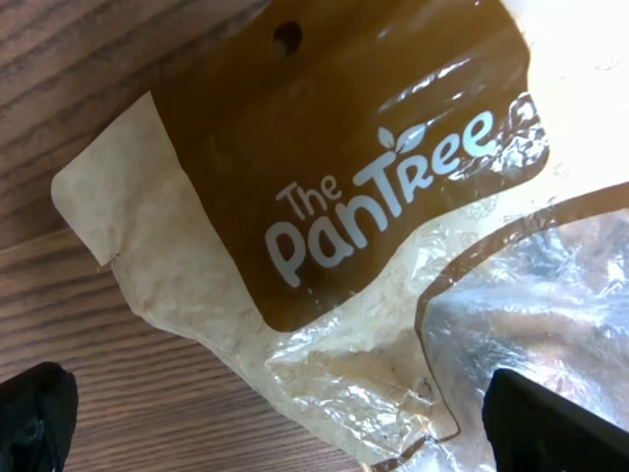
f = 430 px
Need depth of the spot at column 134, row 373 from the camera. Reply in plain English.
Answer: The spot at column 134, row 373 sits 14.1 centimeters from the camera.
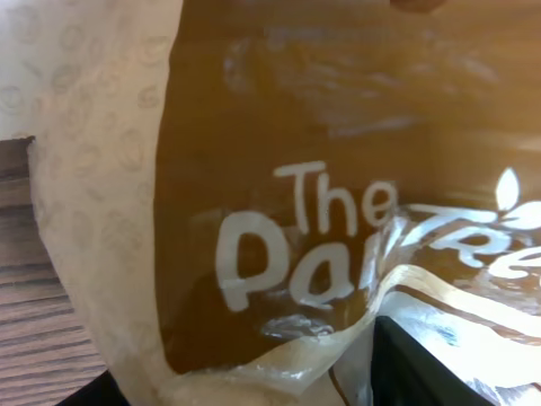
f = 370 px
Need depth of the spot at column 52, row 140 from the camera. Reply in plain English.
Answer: The spot at column 52, row 140 sits 6.8 centimeters from the camera.
